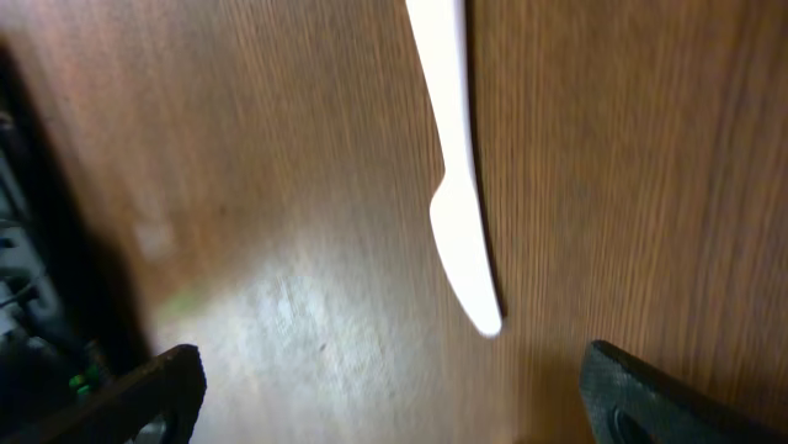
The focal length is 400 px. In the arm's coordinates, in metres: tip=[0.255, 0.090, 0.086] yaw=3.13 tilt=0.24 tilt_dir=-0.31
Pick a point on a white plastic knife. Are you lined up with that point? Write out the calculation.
White plastic knife: at (452, 191)
Spot straight below the gripper: (441, 219)
Offset right in the picture ≈ 0.004 m
Offset up in the picture ≈ 0.014 m
Picture right, in the arm's axes = (cos(yaw), sin(yaw)) = (cos(3.13), sin(3.13)) = (-1.000, 0.012)
Picture up, in the arm's axes = (-sin(yaw), cos(yaw)) = (-0.012, -1.000)
Move = offset right * picture right + offset up * picture up = 0.004 * (-1.000, 0.012) + 0.014 * (-0.012, -1.000) = (-0.004, -0.014) m
Target = tip + move = (0.255, 0.090) + (-0.004, -0.014) = (0.251, 0.076) m
Length of the move = sqrt((-0.004)^2 + (-0.014)^2) = 0.015 m
Lined up (within 0.02 m)? 0.015 < 0.02, so yes
